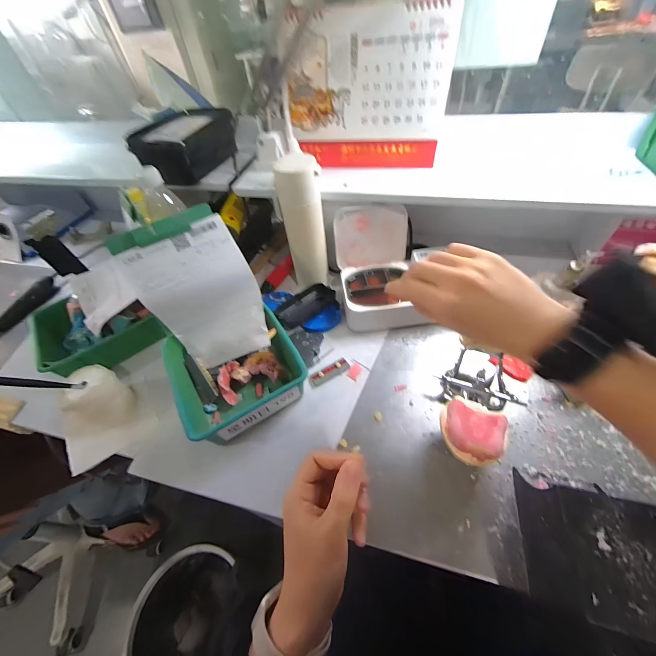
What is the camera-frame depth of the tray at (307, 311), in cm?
51.1
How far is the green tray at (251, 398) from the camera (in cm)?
42.0
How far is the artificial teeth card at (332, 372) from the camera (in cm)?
43.9
